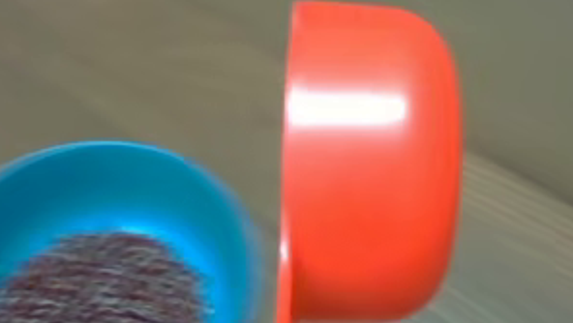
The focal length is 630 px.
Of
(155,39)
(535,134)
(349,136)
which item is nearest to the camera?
(349,136)

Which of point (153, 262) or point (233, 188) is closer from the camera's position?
point (153, 262)

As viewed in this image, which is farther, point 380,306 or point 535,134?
point 535,134

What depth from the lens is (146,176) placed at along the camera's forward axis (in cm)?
37.1

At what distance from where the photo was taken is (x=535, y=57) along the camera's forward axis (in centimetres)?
43.5

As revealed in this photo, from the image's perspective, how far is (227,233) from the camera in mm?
359

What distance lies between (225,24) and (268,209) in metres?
0.214

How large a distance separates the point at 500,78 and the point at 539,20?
0.058m

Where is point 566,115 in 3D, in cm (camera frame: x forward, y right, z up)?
(44.7, 20.1, 3.3)

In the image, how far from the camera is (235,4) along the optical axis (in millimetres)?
604

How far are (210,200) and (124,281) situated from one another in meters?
0.073

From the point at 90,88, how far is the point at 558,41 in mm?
367

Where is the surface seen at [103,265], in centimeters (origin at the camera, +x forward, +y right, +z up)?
(37.9, -11.0, -6.3)

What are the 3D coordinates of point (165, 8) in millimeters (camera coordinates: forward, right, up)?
(610, -114, 144)

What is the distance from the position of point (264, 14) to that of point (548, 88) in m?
0.264

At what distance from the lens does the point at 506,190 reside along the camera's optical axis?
19.54 inches

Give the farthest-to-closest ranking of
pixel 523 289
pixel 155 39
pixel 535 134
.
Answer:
pixel 155 39 → pixel 535 134 → pixel 523 289

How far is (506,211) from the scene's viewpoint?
483 mm

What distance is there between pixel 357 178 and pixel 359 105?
11 millimetres

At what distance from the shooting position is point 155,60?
564 mm

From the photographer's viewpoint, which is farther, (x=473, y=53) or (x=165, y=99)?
(x=165, y=99)

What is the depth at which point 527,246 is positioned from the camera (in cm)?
46.4

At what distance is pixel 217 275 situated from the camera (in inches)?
14.93
